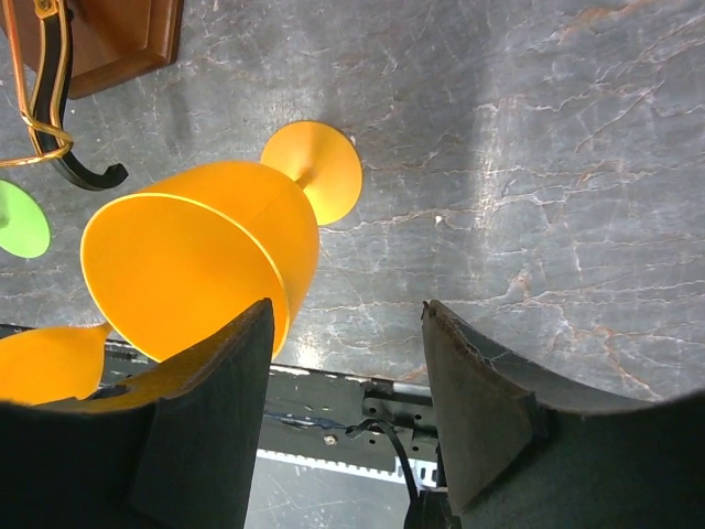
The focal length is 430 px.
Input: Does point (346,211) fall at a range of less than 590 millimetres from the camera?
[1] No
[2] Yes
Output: [2]
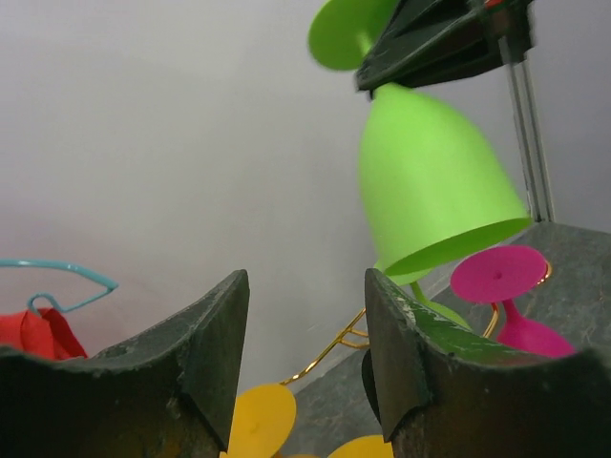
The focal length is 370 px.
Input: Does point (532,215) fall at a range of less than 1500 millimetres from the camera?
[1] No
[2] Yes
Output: [2]
